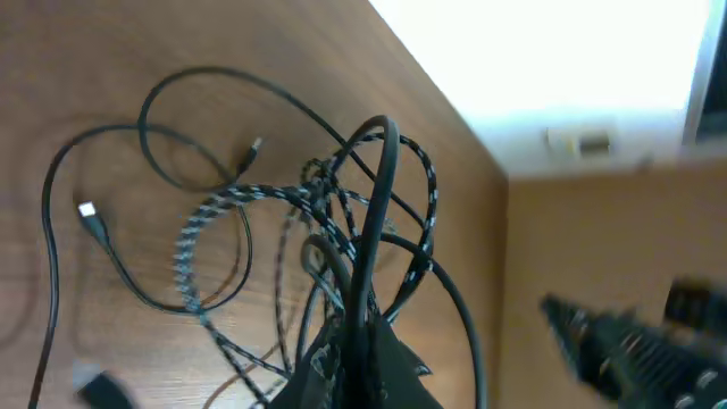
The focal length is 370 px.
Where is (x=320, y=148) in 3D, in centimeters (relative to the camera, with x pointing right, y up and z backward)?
(-5.0, 6.6, -42.6)

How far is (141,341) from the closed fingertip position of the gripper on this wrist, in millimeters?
239

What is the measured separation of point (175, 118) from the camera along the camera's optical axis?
29.4 centimetres

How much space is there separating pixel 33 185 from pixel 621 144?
1003 mm

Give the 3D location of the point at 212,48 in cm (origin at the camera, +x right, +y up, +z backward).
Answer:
(-13.5, 13.9, -32.6)

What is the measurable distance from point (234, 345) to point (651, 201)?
0.929 meters

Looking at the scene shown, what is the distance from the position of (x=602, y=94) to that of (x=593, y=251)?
15.17 inches

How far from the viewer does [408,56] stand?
23.96 inches

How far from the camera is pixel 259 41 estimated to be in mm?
366

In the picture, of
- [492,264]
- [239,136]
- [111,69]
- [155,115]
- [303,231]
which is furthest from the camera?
[492,264]

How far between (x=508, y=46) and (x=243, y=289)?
0.528m

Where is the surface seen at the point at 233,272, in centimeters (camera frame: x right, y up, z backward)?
(-11.6, -5.9, -32.6)

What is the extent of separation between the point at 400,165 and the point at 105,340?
422mm

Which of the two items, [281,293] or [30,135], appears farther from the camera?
[281,293]

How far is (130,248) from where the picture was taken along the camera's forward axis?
262mm

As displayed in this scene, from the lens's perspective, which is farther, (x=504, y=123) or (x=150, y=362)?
(x=504, y=123)

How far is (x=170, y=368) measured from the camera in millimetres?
277

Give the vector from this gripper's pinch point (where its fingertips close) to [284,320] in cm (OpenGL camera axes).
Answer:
(-7.9, -8.2, -27.2)

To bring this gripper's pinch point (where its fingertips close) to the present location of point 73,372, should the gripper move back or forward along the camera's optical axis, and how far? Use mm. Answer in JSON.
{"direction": "forward", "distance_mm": 135}

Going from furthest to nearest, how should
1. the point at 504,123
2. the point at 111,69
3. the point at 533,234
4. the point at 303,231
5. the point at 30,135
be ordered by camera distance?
the point at 533,234, the point at 504,123, the point at 303,231, the point at 111,69, the point at 30,135

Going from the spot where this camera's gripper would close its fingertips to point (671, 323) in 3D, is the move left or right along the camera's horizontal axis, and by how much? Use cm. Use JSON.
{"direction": "right", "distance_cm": 26.1}

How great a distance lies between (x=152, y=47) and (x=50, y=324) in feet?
0.678

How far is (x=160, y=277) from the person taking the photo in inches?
10.90

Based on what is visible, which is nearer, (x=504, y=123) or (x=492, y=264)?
(x=504, y=123)

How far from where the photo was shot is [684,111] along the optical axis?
27.31 inches

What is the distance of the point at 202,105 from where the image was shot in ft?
1.029

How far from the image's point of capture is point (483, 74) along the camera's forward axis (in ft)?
2.139
